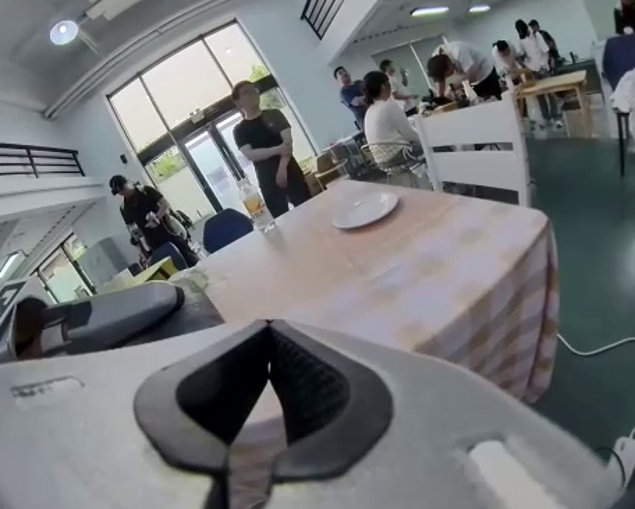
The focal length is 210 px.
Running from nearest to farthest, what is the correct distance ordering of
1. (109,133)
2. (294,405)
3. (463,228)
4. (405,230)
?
1. (294,405)
2. (463,228)
3. (405,230)
4. (109,133)

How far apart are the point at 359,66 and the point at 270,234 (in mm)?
4995

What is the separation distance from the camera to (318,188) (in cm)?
359.1

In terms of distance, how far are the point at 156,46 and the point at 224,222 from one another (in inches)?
175.62

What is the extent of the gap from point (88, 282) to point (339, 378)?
226.85 inches

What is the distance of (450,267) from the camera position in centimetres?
24.5

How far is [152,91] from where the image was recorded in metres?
2.601

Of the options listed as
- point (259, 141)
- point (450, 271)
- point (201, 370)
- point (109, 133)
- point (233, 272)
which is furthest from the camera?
point (109, 133)

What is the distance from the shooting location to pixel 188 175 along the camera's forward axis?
3460mm

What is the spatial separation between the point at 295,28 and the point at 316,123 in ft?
7.325

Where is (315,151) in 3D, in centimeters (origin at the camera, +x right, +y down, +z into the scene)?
(1.7, -211.5, 404.6)

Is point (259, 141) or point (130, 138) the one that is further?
point (130, 138)

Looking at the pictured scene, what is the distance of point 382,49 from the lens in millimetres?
3381

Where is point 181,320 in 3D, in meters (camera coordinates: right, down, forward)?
(-0.083, 0.045, 0.116)

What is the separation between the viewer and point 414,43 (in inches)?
132.43

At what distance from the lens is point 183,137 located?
3.171 metres

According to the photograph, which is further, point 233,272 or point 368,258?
point 233,272

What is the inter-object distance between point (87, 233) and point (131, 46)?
4.129 meters

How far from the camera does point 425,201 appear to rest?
390 mm

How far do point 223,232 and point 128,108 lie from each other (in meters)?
4.210

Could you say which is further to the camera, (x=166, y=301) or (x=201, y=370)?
(x=166, y=301)

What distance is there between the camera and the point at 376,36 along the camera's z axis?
3295 millimetres

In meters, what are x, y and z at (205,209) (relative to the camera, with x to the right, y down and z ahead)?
(-2.268, -0.864, 3.806)
